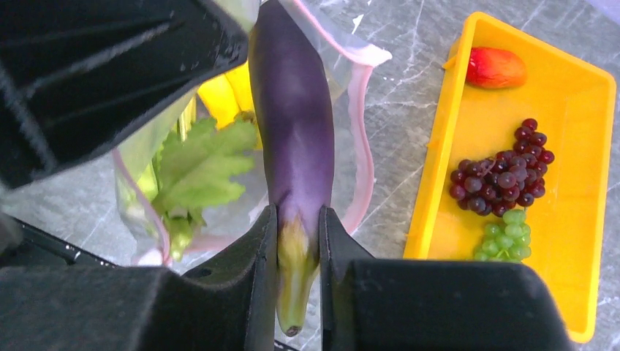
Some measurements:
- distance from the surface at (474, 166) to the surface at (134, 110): 0.394 m.
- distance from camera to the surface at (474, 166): 0.395 m.
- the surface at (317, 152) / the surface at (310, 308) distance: 0.280 m.
